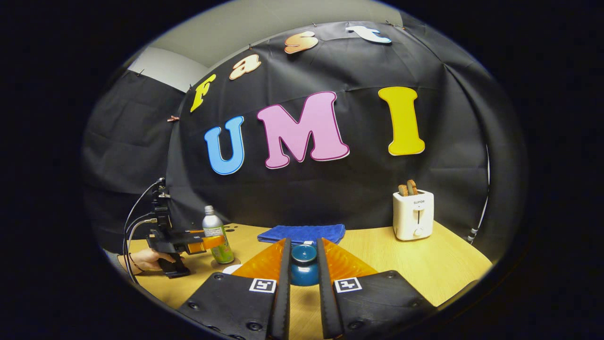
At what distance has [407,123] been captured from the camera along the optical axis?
1.486 feet

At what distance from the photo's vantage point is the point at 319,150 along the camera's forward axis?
0.626 meters

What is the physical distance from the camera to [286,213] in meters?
0.745

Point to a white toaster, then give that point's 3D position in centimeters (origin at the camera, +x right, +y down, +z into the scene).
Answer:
(414, 215), at (32.8, 13.7, 34.8)

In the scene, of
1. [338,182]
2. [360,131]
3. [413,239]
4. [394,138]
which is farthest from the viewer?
[338,182]

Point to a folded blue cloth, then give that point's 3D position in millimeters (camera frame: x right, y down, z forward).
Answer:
[302, 233], at (-7, 299, 641)

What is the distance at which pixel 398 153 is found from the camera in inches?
19.52

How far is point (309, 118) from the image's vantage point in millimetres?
624

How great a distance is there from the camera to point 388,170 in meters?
0.534

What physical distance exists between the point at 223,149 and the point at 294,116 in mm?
503

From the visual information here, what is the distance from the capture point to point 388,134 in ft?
1.645

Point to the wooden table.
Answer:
(438, 269)

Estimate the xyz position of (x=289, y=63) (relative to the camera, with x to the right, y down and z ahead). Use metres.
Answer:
(-0.082, -0.716, 0.650)

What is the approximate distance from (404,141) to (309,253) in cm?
56.7

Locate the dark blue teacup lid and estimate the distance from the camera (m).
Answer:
(303, 272), 0.096 m

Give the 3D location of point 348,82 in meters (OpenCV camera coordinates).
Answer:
(0.196, -0.454, 0.534)

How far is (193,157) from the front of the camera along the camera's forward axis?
957 mm

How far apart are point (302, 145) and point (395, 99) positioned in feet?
1.505

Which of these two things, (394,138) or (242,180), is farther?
(242,180)

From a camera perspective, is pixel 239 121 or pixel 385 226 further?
pixel 239 121

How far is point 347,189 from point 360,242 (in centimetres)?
25.3
